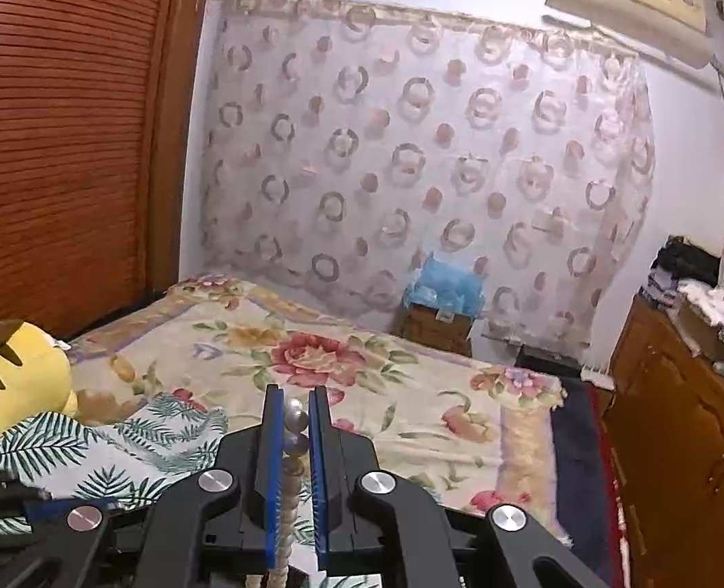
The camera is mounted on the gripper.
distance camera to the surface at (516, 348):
80.8 in
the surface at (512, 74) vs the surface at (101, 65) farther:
the surface at (512, 74)
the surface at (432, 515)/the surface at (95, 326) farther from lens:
the surface at (95, 326)
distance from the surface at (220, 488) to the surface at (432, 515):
1.7 in
